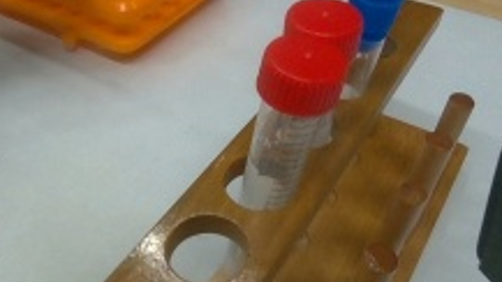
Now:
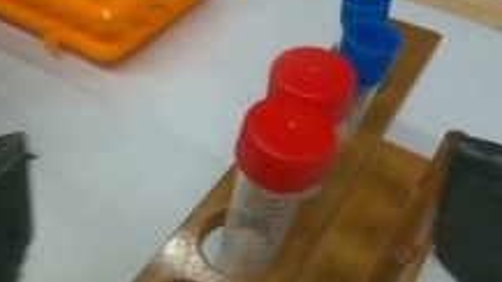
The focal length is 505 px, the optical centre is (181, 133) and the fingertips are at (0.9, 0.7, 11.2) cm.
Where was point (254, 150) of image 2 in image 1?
[274, 77]
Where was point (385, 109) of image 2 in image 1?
[391, 72]
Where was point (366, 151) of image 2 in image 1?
[374, 107]
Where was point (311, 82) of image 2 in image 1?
[323, 23]
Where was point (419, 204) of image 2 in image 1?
[427, 158]
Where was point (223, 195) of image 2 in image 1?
[242, 145]
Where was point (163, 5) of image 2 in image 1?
[175, 2]
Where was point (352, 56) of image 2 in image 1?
[360, 7]
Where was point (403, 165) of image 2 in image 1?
[411, 139]
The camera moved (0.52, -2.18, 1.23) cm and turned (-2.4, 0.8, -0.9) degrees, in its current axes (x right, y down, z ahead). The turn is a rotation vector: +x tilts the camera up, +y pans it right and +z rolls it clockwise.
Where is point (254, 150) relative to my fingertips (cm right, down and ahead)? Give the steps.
In image 1: (274, 77)
Lens distortion: small
Without the rotation = (274, 77) rotated by (2.4, -0.8, 0.9) degrees = (268, 57)
Shift in y = 57 − 150 = -93 px
Pixels from centre = 57 − 133 = -76 px
Depth = (focal length × move down − pixels from centre × move ahead) ÷ shift = (505 × (-2.18) − (-76) × 1.23) ÷ (-93) = (-1100.9 − (-93.48)) ÷ (-93) = -1007.42 ÷ (-93) = 10.8 cm
Right of the camera = (x − centre x) × depth ÷ focal length = (254 − 181) × 10.8 ÷ 505 = 1.6 cm
Down from the camera = (y − centre y) × depth ÷ focal length = (150 − 133) × 10.8 ÷ 505 = 0.4 cm
Offset = (right, down, depth) − fingertips = (1.6, 0.4, 10.8) − (0.9, 0.7, 11.2) = (0.7, -0.3, -0.4) cm
Between the fingers? yes
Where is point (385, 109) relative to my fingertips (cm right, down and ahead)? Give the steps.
In image 1: (391, 72)
Lens distortion: small
Without the rotation = (391, 72) rotated by (2.4, -0.8, 0.9) degrees = (385, 54)
Shift in y = 54 − 109 = -55 px
Pixels from centre = 54 − 133 = -79 px
Depth = (focal length × move down − pixels from centre × move ahead) ÷ shift = (505 × (-2.18) − (-79) × 1.23) ÷ (-55) = (-1100.9 − (-97.17)) ÷ (-55) = -1003.73 ÷ (-55) = 18.2 cm
Right of the camera = (x − centre x) × depth ÷ focal length = (385 − 181) × 18.2 ÷ 505 = 7.4 cm
Down from the camera = (y − centre y) × depth ÷ focal length = (109 − 133) × 18.2 ÷ 505 = -0.9 cm
Offset = (right, down, depth) − fingertips = (7.4, -0.9, 18.2) − (0.9, 0.7, 11.2) = (6.5, -1.6, 7.0) cm
Between the fingers? no
